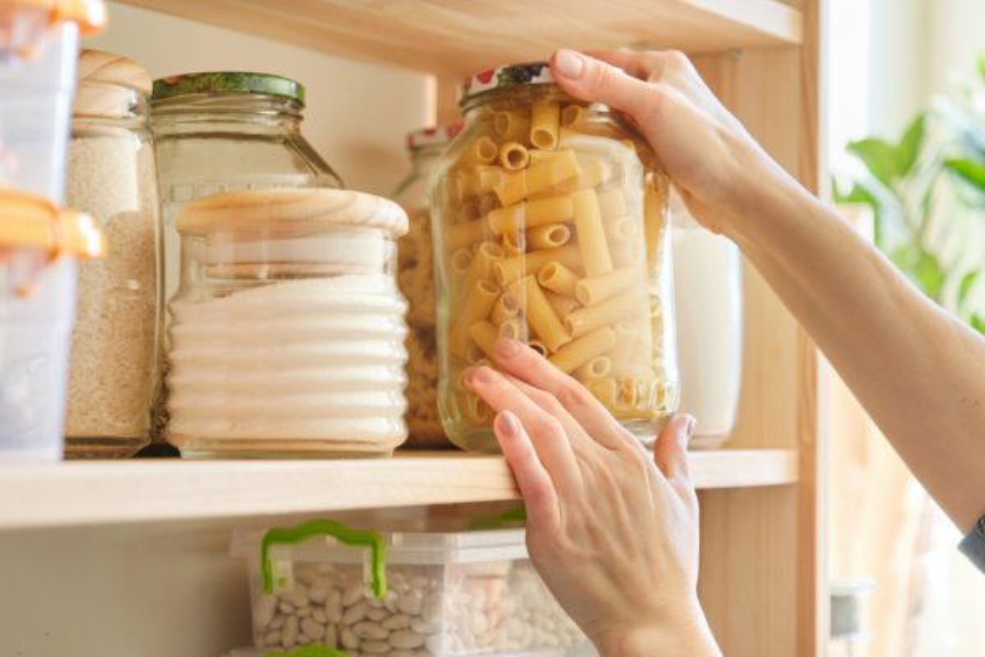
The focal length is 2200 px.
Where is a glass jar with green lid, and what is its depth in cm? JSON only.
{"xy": [227, 143], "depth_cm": 129.0}
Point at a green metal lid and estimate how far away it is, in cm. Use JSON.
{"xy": [227, 84], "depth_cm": 126.6}
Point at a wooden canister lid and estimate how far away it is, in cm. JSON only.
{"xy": [291, 212], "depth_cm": 115.3}
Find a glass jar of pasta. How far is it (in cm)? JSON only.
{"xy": [554, 252], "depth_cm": 127.2}
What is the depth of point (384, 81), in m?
1.600
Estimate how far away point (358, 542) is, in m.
1.345
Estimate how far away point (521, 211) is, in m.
1.276
